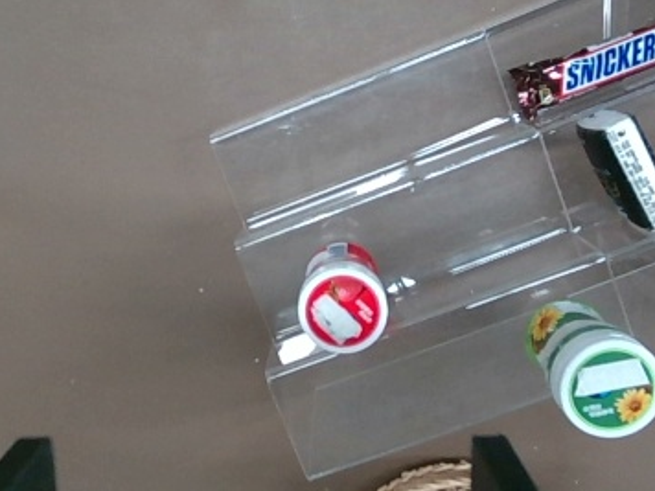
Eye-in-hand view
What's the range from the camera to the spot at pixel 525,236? Maybe 0.579 metres.
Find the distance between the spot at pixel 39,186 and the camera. Somewhere near 0.586 metres.
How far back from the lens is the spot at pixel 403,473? Approximately 0.627 metres.
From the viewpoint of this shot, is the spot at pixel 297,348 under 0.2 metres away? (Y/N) N
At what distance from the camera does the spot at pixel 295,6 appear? The depth is 0.550 metres.
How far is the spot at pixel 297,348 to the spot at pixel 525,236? 0.200 metres
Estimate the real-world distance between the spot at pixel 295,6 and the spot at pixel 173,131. About 0.137 metres, straight-line.
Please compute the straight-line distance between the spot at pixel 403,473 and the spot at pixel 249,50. It's about 0.370 metres.
